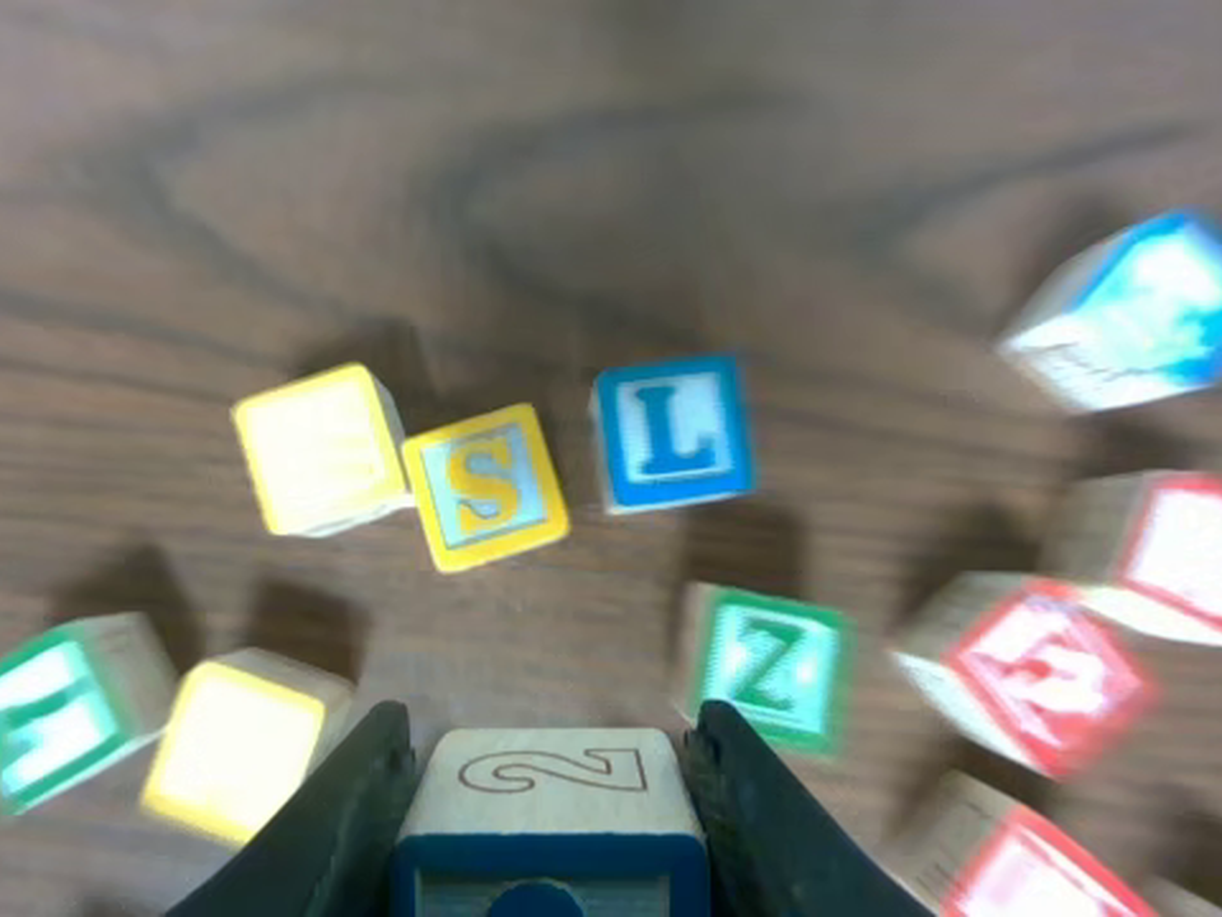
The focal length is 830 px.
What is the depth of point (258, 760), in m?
0.172
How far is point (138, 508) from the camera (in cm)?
21.0
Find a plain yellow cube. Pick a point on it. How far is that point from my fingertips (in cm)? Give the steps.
Where the fingertips would meet: at (529, 752), depth ≈ 9.5 cm
Plain yellow cube: at (322, 452), depth ≈ 18.0 cm
Forward = object depth − fingertip depth = 18.0 − 9.5 = 8.5 cm
Right of the fingertips ≈ -4.6 cm
Down from the fingertips ≈ -3.5 cm
Straight-line distance = √(forward² + right² + down²) = √(8.5² + (-4.6)² + (-3.5)²) = 10.3 cm
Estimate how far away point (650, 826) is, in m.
0.075
